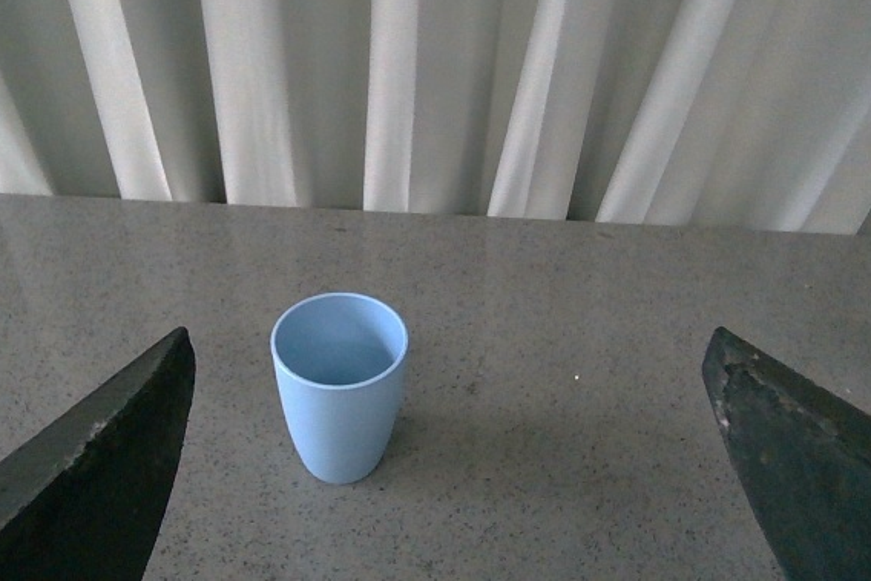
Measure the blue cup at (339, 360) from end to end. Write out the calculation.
Real size ≈ 11.7 cm
Opposite edges: (339, 293), (339, 483)
Apparent size = 483 − 293 = 190 px
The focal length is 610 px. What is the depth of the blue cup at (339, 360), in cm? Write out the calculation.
Depth = focal length × real size ÷ apparent size = 610 × 11.7 ÷ 190 = 37.6 cm
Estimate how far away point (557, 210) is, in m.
0.664
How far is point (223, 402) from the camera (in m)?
0.439
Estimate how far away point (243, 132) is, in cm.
62.6
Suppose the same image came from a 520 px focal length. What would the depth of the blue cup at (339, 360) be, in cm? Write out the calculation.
Depth = focal length × real size ÷ apparent size = 520 × 11.7 ÷ 190 = 32.0 cm
